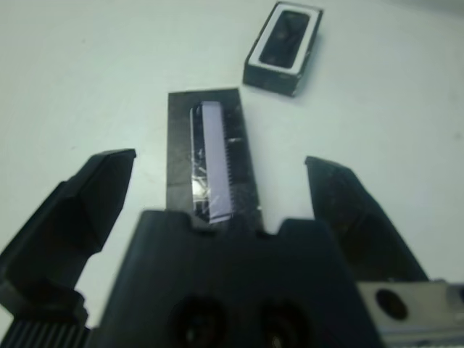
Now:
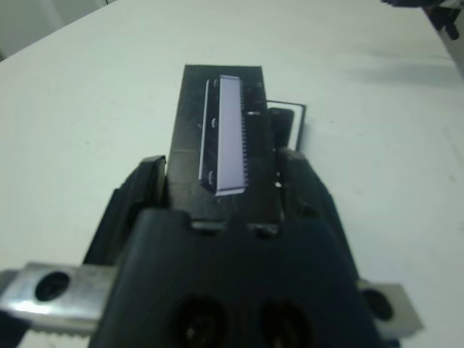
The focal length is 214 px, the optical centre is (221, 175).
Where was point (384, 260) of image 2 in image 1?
[377, 159]
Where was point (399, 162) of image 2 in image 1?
[407, 79]
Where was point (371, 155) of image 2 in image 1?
[381, 70]
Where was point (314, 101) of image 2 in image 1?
[330, 14]
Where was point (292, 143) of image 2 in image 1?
[302, 48]
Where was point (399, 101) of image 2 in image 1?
[417, 25]
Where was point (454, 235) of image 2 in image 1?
[449, 146]
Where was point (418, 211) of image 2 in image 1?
[418, 122]
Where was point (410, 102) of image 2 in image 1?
[428, 28]
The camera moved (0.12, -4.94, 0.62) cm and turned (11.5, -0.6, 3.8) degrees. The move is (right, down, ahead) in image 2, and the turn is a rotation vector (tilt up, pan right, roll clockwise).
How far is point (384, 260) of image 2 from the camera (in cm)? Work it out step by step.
Same point in image 1: (377, 159)
Lens distortion: small
Corrected for the turn = (377, 159) rotated by (-11.5, 0.6, -3.8) degrees = (381, 192)
Shift in y = 192 − 260 = -68 px
Pixels from centre = 192 − 175 = 17 px
Depth = (focal length × move down − pixels from centre × move ahead) / shift = (214 × (-4.94) − 17 × 0.62) / (-68) = (-1057.16 − 10.54) / (-68) = -1067.7 / (-68) = 15.7 cm
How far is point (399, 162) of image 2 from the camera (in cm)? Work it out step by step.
Same point in image 1: (407, 79)
Lens distortion: small
Corrected for the turn = (407, 79) rotated by (-11.5, 0.6, -3.8) degrees = (393, 115)
Shift in y = 115 − 162 = -47 px
Pixels from centre = 115 − 175 = -60 px
Depth = (focal length × move down − pixels from centre × move ahead) / shift = (214 × (-4.94) − (-60) × 0.62) / (-47) = (-1057.16 − (-37.2)) / (-47) = -1019.96 / (-47) = 21.7 cm
